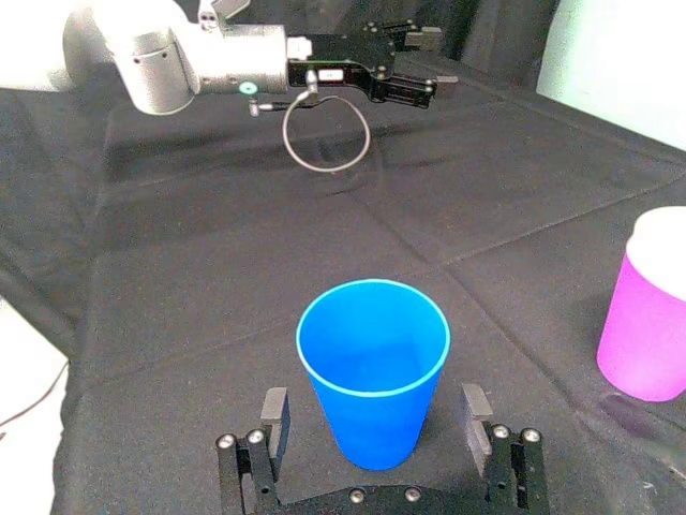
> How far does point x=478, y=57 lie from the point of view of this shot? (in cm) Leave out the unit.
88.0
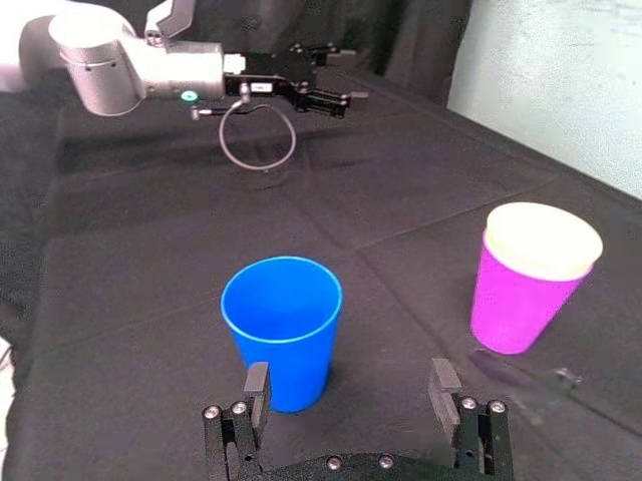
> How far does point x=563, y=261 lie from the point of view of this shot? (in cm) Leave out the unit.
21.6
